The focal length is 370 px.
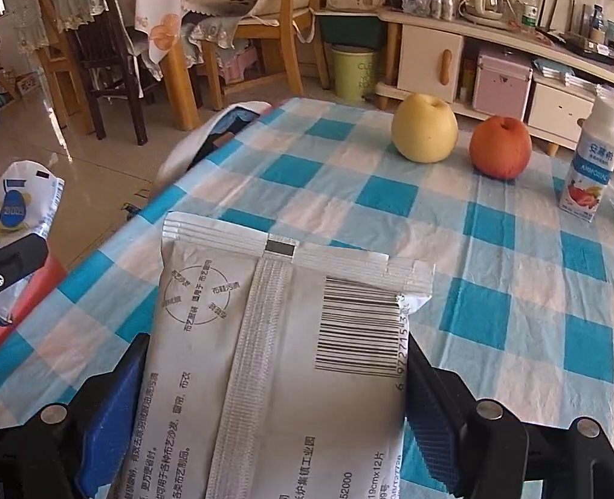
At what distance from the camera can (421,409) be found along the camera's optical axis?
8.9 centimetres

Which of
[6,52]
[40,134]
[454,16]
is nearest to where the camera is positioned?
[454,16]

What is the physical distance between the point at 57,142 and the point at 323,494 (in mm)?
2147

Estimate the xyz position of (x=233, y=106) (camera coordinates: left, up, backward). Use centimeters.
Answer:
(10.1, 20.2, -48.9)

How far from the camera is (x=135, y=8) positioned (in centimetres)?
101.5

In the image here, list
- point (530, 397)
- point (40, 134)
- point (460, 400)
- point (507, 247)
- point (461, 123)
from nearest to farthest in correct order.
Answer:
point (460, 400), point (530, 397), point (507, 247), point (461, 123), point (40, 134)

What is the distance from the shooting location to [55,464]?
0.049m

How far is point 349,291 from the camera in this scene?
4.53 inches

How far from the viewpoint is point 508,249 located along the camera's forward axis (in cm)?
31.9

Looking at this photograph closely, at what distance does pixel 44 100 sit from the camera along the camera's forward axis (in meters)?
2.244

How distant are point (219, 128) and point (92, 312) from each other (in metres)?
0.304

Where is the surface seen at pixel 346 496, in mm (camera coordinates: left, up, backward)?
(-11, -64, -80)

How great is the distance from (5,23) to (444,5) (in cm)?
364.9

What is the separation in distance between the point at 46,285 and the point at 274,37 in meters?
1.328

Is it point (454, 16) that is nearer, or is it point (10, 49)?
point (454, 16)

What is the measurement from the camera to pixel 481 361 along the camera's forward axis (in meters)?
0.241

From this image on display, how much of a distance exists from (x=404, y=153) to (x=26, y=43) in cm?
195.6

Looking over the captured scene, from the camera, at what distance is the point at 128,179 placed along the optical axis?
127.1 centimetres

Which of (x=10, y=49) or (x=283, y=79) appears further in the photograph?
(x=10, y=49)

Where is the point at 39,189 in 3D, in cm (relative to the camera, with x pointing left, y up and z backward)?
(14.8, 3.3, -16.6)

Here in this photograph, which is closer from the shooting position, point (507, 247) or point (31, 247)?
point (31, 247)

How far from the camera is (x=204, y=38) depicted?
1.349 meters

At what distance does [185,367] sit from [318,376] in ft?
0.122
